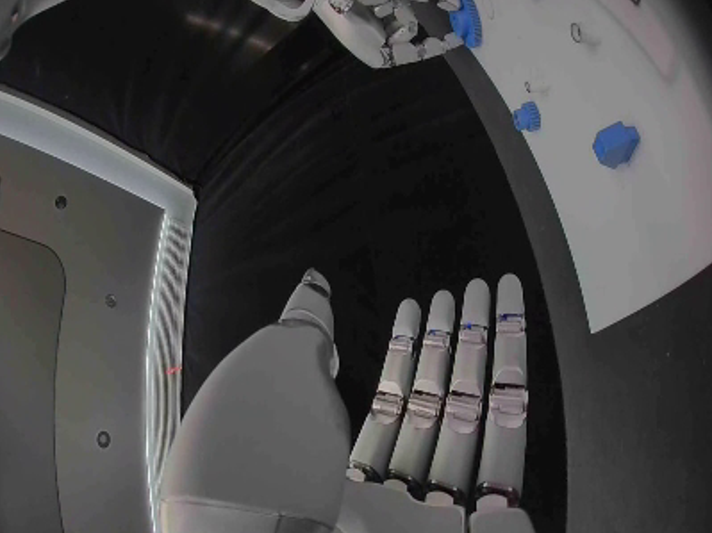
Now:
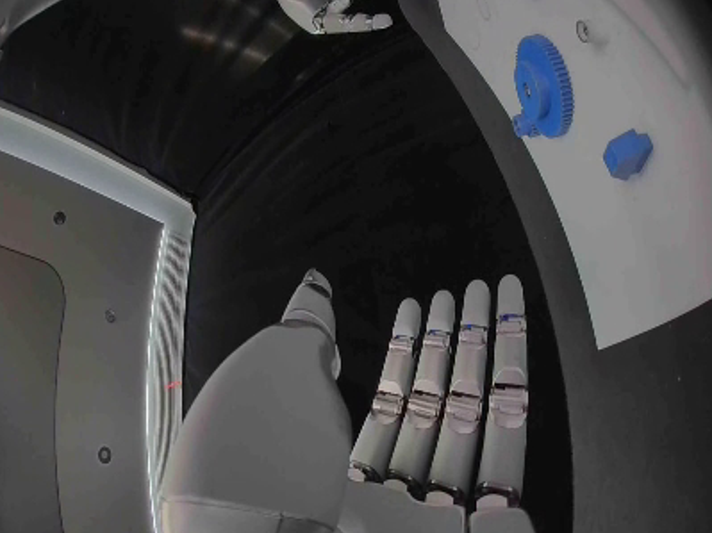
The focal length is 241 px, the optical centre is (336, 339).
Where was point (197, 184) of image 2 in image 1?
[199, 170]
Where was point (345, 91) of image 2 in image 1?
[349, 82]
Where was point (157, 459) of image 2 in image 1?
[156, 446]
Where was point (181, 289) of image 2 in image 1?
[180, 280]
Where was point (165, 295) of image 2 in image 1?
[164, 284]
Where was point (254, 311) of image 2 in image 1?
[254, 297]
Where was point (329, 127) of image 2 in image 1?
[332, 116]
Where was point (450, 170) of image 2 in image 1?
[452, 162]
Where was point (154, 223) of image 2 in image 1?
[155, 209]
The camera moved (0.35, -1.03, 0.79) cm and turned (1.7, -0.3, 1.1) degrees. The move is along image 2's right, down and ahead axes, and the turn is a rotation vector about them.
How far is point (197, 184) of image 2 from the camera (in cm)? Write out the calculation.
Match in image 1: (199, 170)
Lens distortion: too large to triangulate
Depth ≈ 147.8 cm
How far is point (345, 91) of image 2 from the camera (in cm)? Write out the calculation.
Match in image 1: (349, 82)
Lens distortion: small
Corrected for the turn = (349, 82) rotated by (-1.7, 0.3, -1.1) degrees = (345, 97)
Parallax in y = 97 - 91 = 6 px, too small to triangulate
Depth ≈ 81.5 cm
